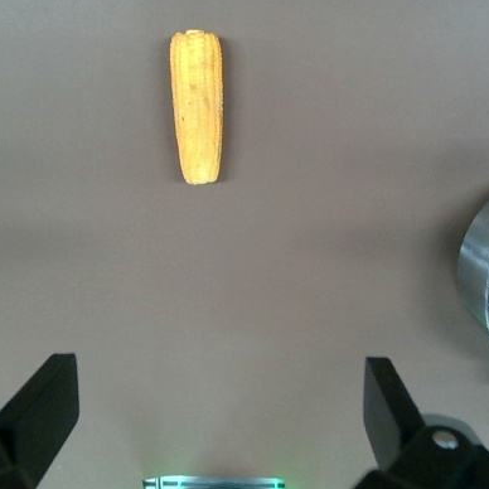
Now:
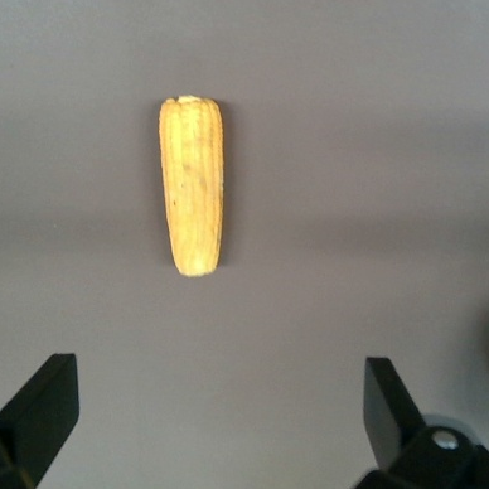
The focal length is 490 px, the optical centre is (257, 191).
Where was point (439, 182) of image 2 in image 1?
[402, 105]
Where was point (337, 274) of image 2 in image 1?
[319, 187]
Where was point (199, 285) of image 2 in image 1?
[203, 192]
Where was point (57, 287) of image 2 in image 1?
[81, 202]
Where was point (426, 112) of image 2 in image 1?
[390, 45]
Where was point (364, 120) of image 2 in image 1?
[339, 52]
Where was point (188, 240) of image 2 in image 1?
[194, 150]
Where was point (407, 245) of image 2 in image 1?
[378, 161]
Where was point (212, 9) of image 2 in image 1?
out of view
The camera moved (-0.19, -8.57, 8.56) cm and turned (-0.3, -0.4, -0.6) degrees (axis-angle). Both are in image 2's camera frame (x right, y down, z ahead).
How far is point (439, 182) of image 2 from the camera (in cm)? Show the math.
Match in image 1: (402, 105)
Lens distortion: small
With the camera's turn undone = (402, 105) rotated by (0.3, 0.4, 0.6) degrees = (407, 104)
Shift in y = 104 - 182 = -78 px
Pixels from centre = 104 - 191 = -87 px
Depth = (focal length × move down - pixels from centre × move ahead) / shift = (490 × (-8.57) - (-87) × 8.56) / (-78) = (-4199.3 - (-744.72)) / (-78) = -3454.58 / (-78) = 44.3 cm
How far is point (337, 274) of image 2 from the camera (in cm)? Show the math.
Match in image 1: (319, 187)
Lens distortion: small
With the camera's turn undone = (319, 187) rotated by (0.3, 0.4, 0.6) degrees = (323, 185)
Shift in y = 185 - 274 = -89 px
Pixels from centre = 185 - 191 = -6 px
Depth = (focal length × move down - pixels from centre × move ahead) / shift = (490 × (-8.57) - (-6) × 8.56) / (-89) = (-4199.3 - (-51.36)) / (-89) = -4147.94 / (-89) = 46.6 cm
